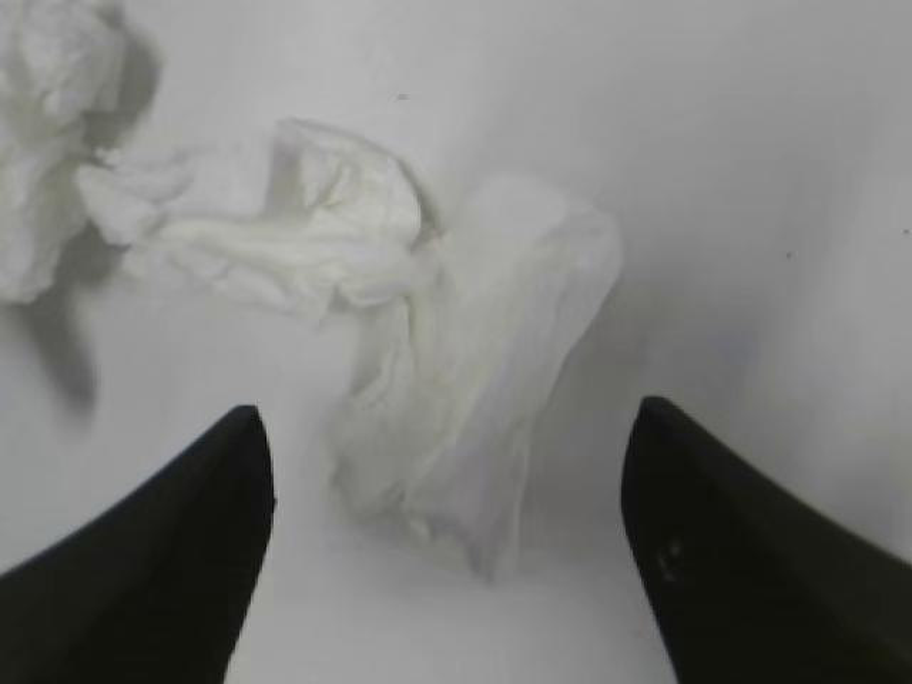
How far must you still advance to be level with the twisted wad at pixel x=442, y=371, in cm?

About 2.0 cm.

